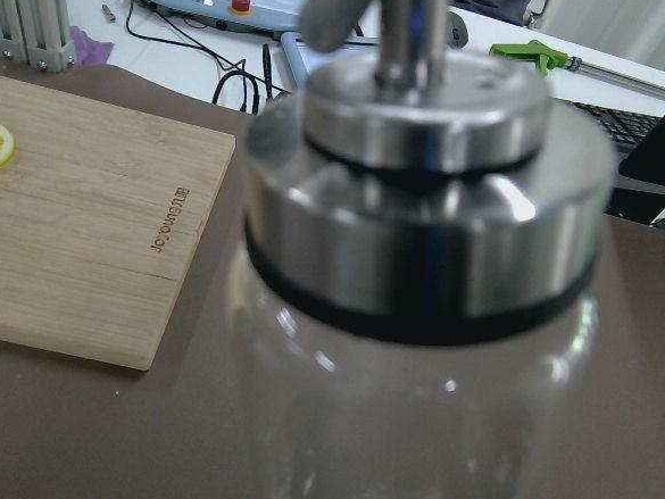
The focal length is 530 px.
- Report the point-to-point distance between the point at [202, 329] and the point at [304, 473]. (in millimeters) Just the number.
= 123
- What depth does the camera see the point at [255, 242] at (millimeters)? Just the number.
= 361
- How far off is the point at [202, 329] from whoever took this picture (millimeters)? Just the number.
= 374
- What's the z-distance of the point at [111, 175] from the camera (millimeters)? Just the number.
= 423
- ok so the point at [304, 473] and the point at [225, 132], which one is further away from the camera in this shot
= point at [225, 132]
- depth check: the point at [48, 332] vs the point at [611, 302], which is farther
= point at [611, 302]
